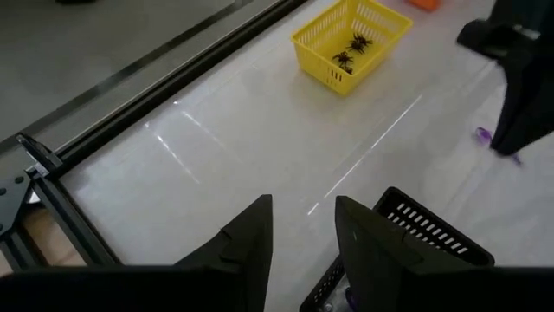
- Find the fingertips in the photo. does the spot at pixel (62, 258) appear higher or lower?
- lower
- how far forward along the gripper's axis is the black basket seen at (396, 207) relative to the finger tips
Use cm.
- approximately 16.6 centimetres
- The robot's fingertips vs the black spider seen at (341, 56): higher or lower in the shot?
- lower
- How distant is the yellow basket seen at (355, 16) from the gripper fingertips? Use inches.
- approximately 17.4 inches
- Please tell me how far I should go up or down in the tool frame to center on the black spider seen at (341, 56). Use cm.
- 5.6 centimetres up
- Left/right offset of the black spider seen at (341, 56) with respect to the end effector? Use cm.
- 8.6 centimetres to the right
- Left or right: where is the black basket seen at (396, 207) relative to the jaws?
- right
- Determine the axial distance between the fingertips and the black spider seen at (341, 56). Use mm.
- approximately 374 millimetres
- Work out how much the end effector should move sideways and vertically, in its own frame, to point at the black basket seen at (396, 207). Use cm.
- 11.4 centimetres to the right, 9.5 centimetres down
